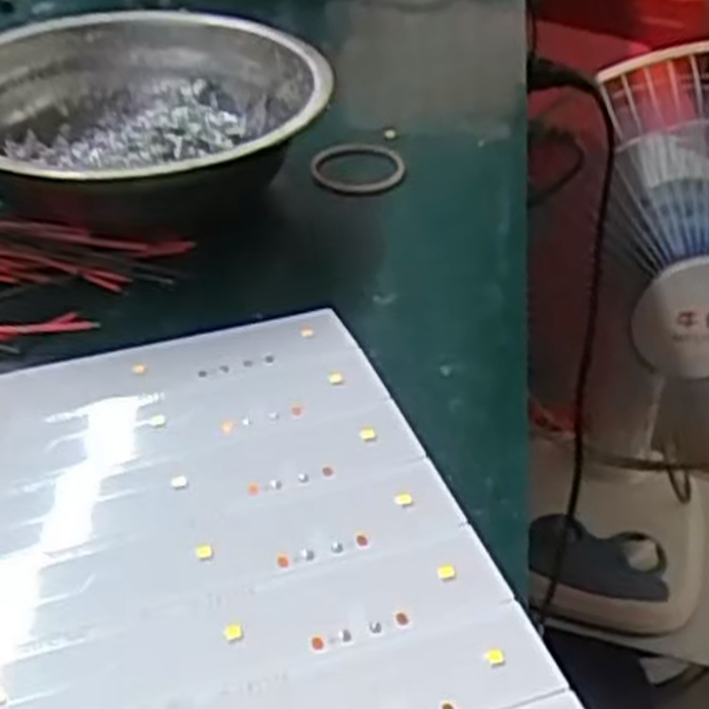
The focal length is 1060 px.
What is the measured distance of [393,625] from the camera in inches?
8.67

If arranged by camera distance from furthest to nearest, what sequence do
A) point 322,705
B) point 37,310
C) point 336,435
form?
point 37,310 → point 336,435 → point 322,705

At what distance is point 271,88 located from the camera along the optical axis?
1.256 ft

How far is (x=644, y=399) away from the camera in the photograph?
0.825 metres

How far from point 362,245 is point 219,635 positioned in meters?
0.166

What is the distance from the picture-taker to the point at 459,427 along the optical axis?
274mm

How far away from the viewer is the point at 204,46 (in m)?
0.392

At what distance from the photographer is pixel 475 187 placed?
369 mm

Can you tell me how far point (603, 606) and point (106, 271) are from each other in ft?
2.215

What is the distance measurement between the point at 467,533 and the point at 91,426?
0.323 feet

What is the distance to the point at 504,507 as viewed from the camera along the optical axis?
0.820 feet

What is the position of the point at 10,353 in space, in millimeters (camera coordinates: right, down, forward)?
(-96, 0, 291)

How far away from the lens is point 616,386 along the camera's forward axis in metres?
0.809

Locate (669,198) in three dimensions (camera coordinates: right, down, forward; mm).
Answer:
(233, -114, 807)

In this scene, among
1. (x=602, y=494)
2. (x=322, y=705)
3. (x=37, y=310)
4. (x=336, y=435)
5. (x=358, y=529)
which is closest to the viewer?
(x=322, y=705)

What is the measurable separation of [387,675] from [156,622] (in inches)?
1.93

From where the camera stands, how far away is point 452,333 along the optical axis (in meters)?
0.305

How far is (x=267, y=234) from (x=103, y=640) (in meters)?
0.168

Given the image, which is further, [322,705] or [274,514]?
[274,514]

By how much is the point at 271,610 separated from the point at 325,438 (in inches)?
2.11

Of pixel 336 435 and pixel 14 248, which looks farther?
pixel 14 248

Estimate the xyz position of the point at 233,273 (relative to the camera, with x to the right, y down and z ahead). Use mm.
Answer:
(-38, -25, 330)

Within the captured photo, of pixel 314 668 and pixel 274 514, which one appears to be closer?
pixel 314 668
